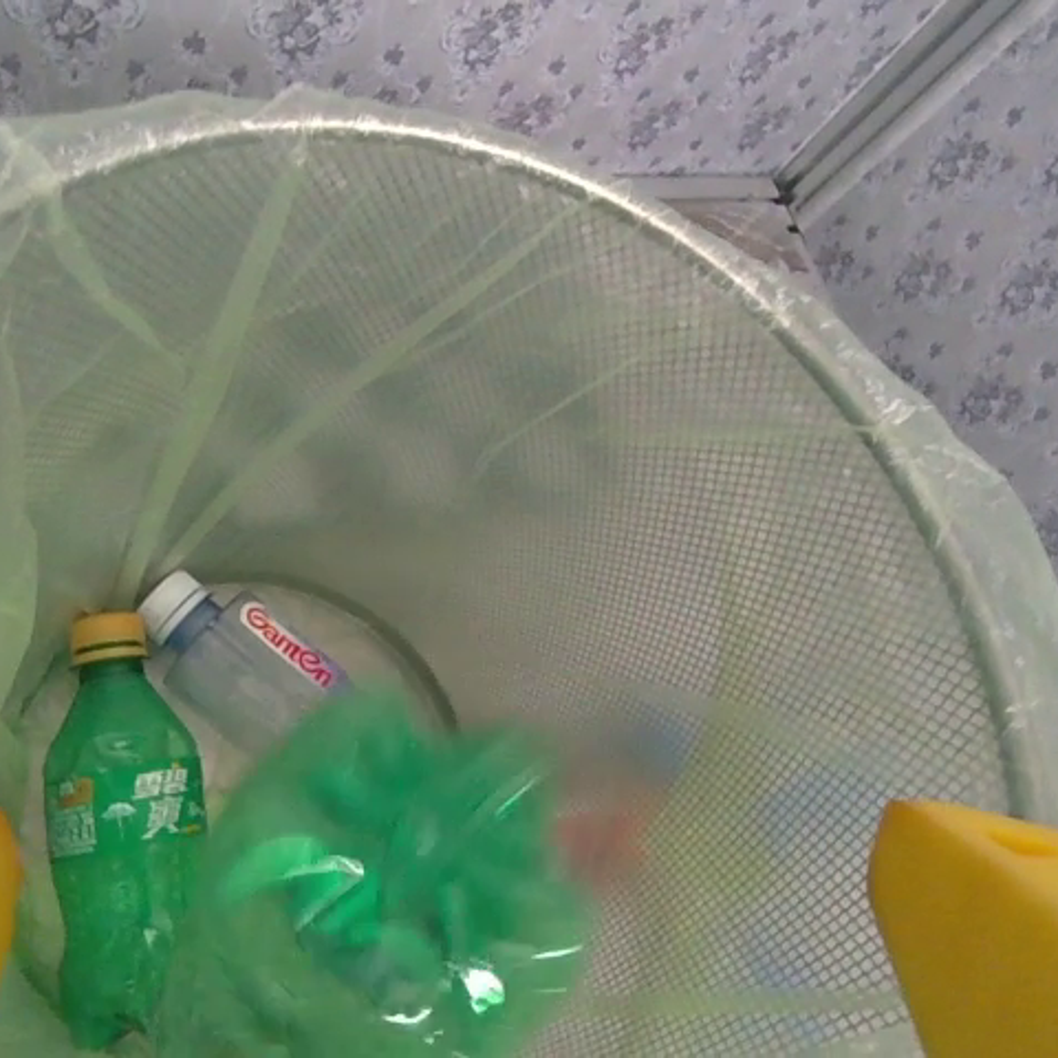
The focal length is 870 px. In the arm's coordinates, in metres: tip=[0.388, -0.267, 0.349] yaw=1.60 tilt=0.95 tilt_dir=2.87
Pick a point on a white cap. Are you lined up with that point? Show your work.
White cap: at (179, 594)
Going straight down, the gripper lands at: (170, 913)
Gap right in the image ≈ -0.011 m
Gap up in the image ≈ 0.129 m
Image right, in the arm's axes = (cos(yaw), sin(yaw)) = (cos(1.60), sin(1.60)) = (-0.029, 1.000)
Image up, in the arm's axes = (-sin(yaw), cos(yaw)) = (-1.000, -0.029)
Move = gap right × image right + gap up × image up = -0.011 × (-0.029, 1.000) + 0.129 × (-1.000, -0.029) = (-0.129, -0.015) m
New position = tip + move = (0.388, -0.267) + (-0.129, -0.015) = (0.259, -0.282) m
Length of the move = √((-0.129)² + (-0.015)²) = 0.130 m
Lined up (within 0.02 m)? 0.130 ≥ 0.02, so no
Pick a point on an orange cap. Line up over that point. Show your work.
Orange cap: at (100, 638)
Going straight down, the gripper lands at: (170, 913)
Gap right in the image ≈ -0.041 m
Gap up in the image ≈ 0.105 m
Image right, in the arm's axes = (cos(yaw), sin(yaw)) = (cos(1.60), sin(1.60)) = (-0.029, 1.000)
Image up, in the arm's axes = (-sin(yaw), cos(yaw)) = (-1.000, -0.029)
Move = gap right × image right + gap up × image up = -0.041 × (-0.029, 1.000) + 0.105 × (-1.000, -0.029) = (-0.104, -0.044) m
New position = tip + move = (0.388, -0.267) + (-0.104, -0.044) = (0.284, -0.311) m
Length of the move = √((-0.104)² + (-0.044)²) = 0.113 m
Lined up before moving (within 0.02 m)? 0.113 ≥ 0.02, so no
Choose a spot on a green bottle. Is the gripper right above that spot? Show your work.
Green bottle: at (124, 810)
Going straight down, the gripper lands at: (170, 913)
Gap right in the image ≈ -0.023 m
Gap up in the image ≈ 0.036 m
Image right, in the arm's axes = (cos(yaw), sin(yaw)) = (cos(1.60), sin(1.60)) = (-0.029, 1.000)
Image up, in the arm's axes = (-sin(yaw), cos(yaw)) = (-1.000, -0.029)
Move = gap right × image right + gap up × image up = -0.023 × (-0.029, 1.000) + 0.036 × (-1.000, -0.029) = (-0.035, -0.024) m
New position = tip + move = (0.388, -0.267) + (-0.035, -0.024) = (0.353, -0.291) m
Length of the move = √((-0.035)² + (-0.024)²) = 0.042 m
Lined up (within 0.02 m)? 0.042 ≥ 0.02, so no
